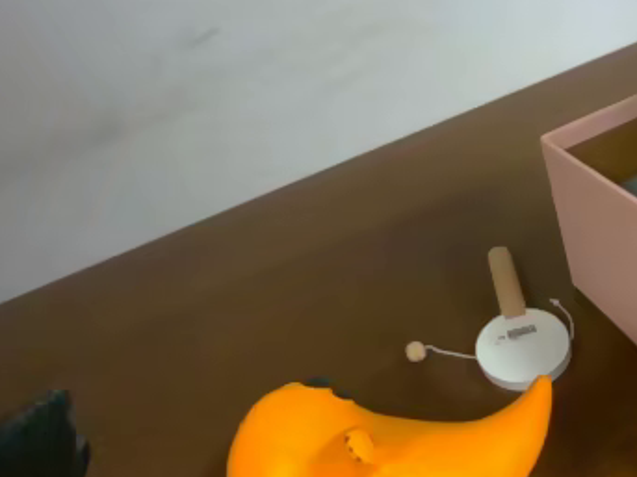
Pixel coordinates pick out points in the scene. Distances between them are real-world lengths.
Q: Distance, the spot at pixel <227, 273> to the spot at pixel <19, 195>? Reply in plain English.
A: Straight-line distance, the spot at pixel <227, 273> to the spot at pixel <19, 195>: 24.2 cm.
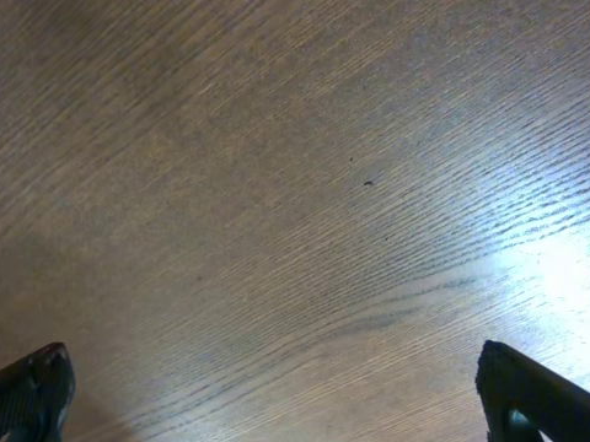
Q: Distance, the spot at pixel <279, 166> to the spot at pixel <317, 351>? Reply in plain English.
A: Straight-line distance, the spot at pixel <279, 166> to the spot at pixel <317, 351>: 12.0 cm.
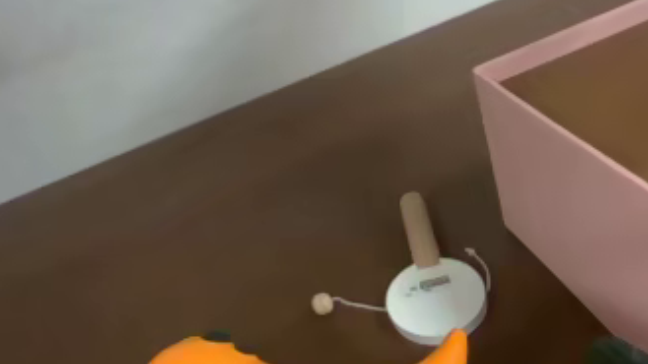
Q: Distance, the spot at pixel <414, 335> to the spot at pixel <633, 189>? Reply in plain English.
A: Straight-line distance, the spot at pixel <414, 335> to the spot at pixel <633, 189>: 13.3 cm.
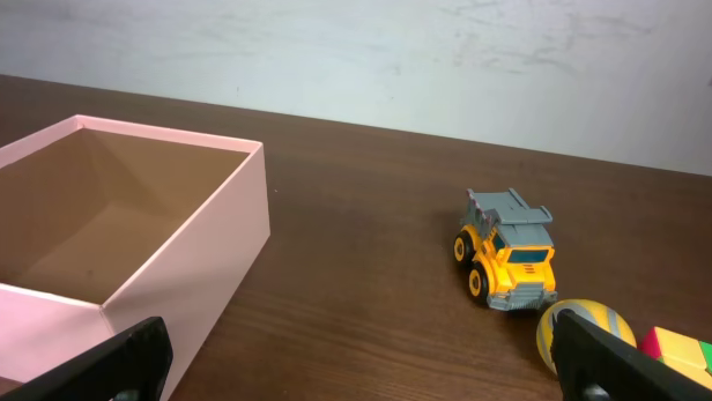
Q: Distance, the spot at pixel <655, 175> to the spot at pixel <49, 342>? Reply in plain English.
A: Straight-line distance, the spot at pixel <655, 175> to the spot at pixel <49, 342>: 70.4 cm.
